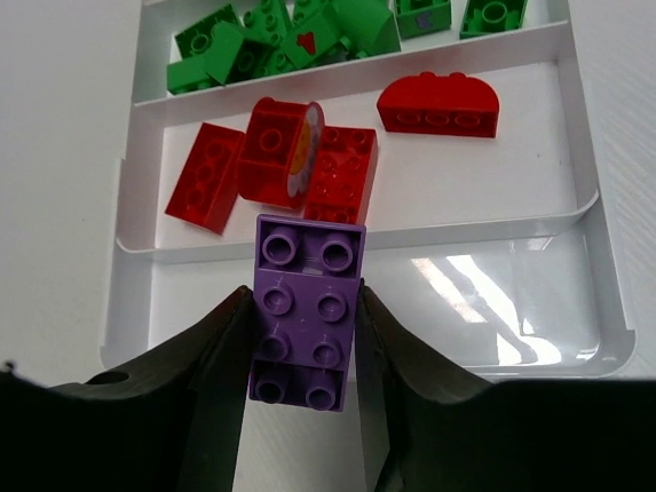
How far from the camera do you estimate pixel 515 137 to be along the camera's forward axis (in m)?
0.250

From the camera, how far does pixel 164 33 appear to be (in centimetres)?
33.1

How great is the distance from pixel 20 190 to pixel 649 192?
1.428 ft

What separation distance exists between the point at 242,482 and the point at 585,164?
9.86 inches

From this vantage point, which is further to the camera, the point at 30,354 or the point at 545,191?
the point at 30,354

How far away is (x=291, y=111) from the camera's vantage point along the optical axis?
24.8 centimetres

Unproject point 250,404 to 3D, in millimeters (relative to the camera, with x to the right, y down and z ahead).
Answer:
(-46, 94, 266)

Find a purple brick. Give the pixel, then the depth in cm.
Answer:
(307,275), 13.3 cm

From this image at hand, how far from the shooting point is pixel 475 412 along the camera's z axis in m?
0.041

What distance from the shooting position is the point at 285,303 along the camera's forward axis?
13.5 centimetres

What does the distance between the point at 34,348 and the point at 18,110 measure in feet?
0.677

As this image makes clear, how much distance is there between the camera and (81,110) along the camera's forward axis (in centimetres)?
35.7

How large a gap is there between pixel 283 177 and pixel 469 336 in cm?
13.0

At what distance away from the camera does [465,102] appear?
0.752 ft

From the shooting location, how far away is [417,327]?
24.6cm

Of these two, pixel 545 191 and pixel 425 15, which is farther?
pixel 425 15

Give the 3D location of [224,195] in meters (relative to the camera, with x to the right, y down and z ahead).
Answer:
(-0.064, -0.032, 0.278)

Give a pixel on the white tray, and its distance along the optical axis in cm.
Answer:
(599, 258), 21.0 cm

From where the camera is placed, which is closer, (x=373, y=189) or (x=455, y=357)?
(x=455, y=357)
